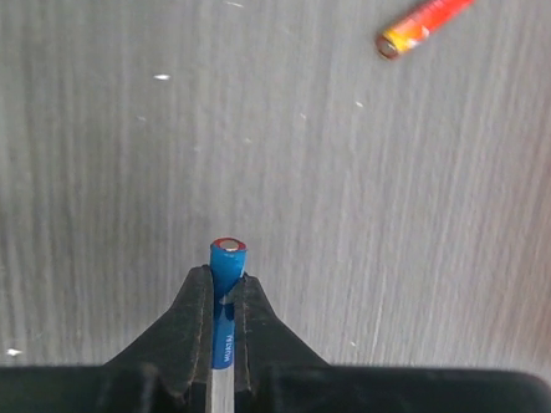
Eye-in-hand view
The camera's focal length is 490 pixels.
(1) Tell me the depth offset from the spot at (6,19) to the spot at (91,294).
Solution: 3.0 cm
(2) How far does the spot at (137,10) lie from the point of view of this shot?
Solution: 13.5 cm
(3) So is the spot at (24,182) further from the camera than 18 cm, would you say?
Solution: No
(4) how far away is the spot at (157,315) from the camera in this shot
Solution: 16.4 cm
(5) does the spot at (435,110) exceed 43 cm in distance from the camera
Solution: No
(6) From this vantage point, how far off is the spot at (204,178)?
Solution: 16.0 cm
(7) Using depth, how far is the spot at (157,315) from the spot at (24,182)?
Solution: 6.3 cm
